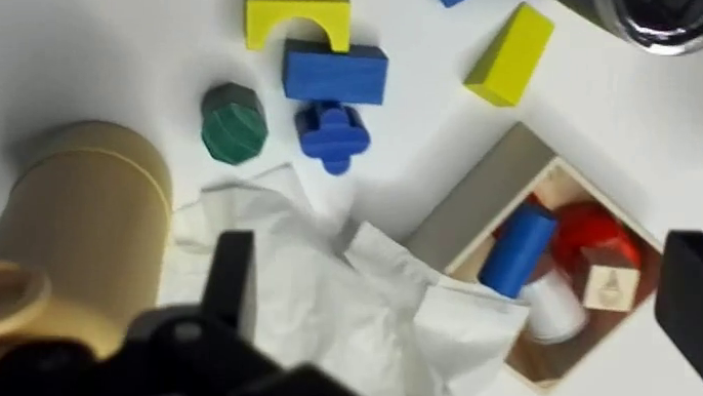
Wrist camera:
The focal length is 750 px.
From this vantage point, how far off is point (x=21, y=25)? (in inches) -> 17.3 in or so.
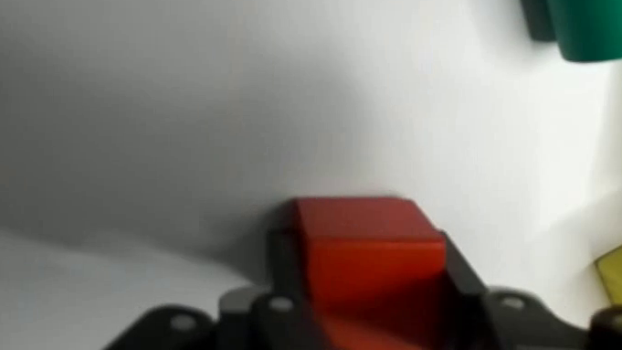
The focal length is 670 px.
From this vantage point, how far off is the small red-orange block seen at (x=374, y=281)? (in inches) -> 6.0 in or so.
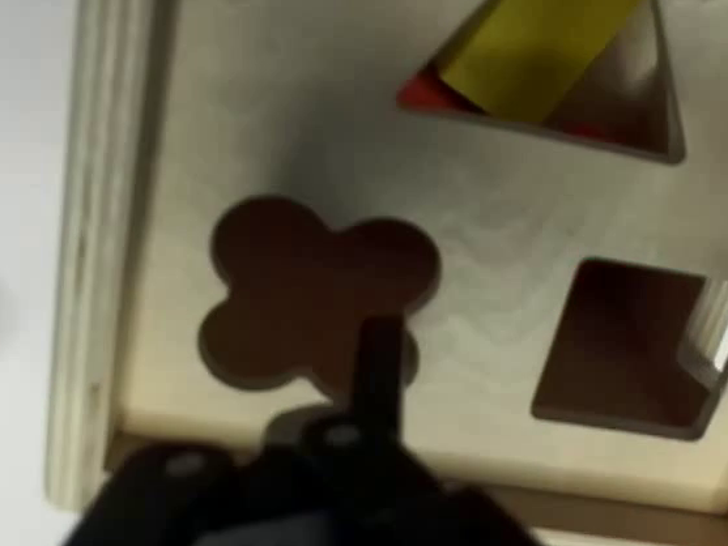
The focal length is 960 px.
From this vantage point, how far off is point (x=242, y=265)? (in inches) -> 6.3 in or so.
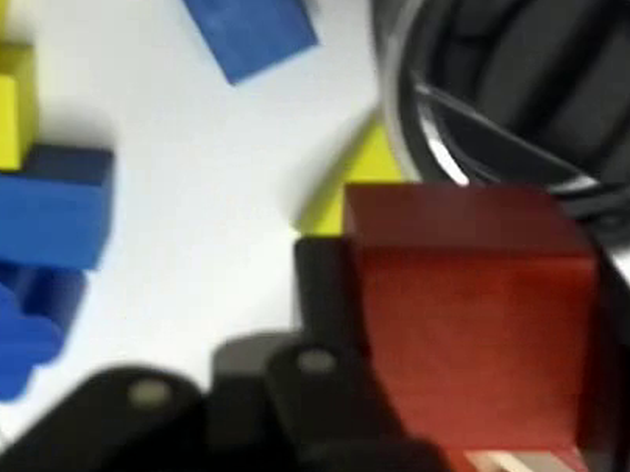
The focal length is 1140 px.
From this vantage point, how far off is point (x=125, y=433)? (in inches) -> 4.4 in or so.
